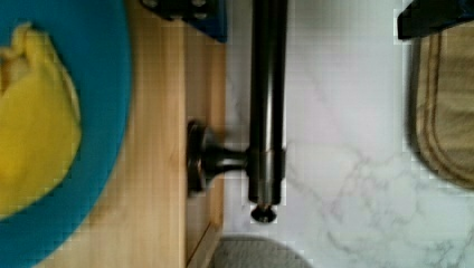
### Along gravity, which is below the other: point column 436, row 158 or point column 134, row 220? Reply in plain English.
The one that's lower is point column 436, row 158.

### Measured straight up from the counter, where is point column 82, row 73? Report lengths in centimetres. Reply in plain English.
Relative to the counter, the height of point column 82, row 73 is 14 cm.

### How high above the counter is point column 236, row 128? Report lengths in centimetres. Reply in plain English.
Point column 236, row 128 is 0 cm above the counter.

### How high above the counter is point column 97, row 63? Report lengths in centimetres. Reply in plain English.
Point column 97, row 63 is 15 cm above the counter.

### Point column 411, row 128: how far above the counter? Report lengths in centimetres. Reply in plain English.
Relative to the counter, the height of point column 411, row 128 is 0 cm.

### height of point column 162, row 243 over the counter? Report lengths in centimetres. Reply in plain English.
Point column 162, row 243 is 13 cm above the counter.

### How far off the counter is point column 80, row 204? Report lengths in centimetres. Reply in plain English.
Relative to the counter, the height of point column 80, row 204 is 15 cm.

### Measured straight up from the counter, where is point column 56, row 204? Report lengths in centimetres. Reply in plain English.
Measured up from the counter, point column 56, row 204 is at 15 cm.

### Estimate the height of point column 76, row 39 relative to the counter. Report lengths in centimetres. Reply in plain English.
Measured up from the counter, point column 76, row 39 is at 14 cm.

